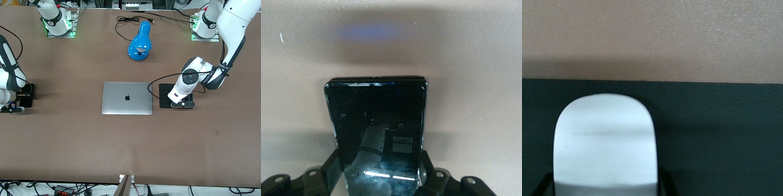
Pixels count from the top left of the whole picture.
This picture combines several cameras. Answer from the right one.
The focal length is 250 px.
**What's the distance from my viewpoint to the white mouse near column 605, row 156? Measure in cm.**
Estimated at 13.6 centimetres.

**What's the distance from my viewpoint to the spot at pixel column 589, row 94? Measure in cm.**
Estimated at 14.9 centimetres.

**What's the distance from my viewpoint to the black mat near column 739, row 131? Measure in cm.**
Estimated at 15.7 centimetres.

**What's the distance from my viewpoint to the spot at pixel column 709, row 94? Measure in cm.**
Estimated at 15.2 centimetres.

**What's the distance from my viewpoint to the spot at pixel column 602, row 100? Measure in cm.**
Estimated at 13.8 centimetres.

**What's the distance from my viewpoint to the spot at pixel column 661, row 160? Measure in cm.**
Estimated at 15.9 centimetres.

